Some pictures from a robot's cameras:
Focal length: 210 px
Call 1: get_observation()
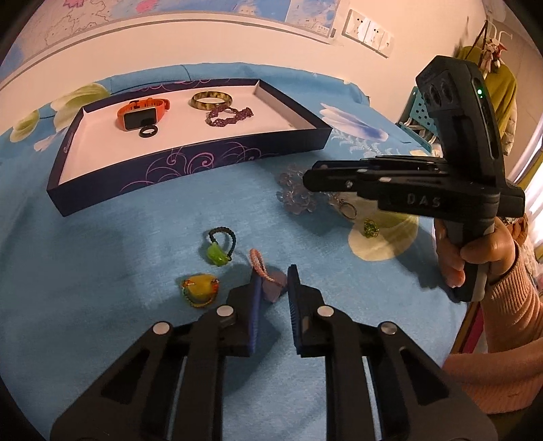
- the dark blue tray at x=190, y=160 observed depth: 16 cm
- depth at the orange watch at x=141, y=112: 18 cm
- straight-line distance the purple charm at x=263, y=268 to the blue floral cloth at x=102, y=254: 11 cm
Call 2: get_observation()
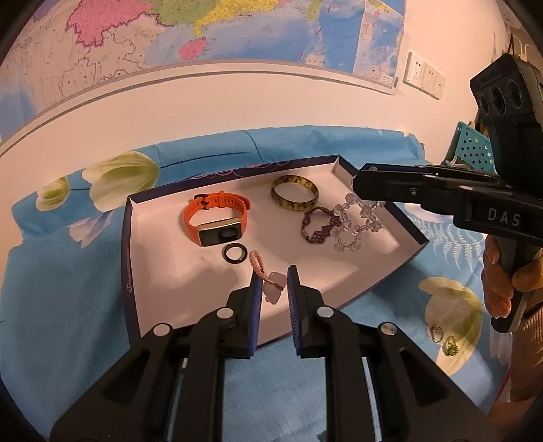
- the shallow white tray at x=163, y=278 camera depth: 16 cm
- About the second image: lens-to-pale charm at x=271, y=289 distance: 12 cm
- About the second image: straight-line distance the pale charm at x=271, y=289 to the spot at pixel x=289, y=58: 31 cm
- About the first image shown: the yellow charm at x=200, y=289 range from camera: 11 cm
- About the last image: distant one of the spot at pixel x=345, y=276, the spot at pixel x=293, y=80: The spot at pixel x=293, y=80
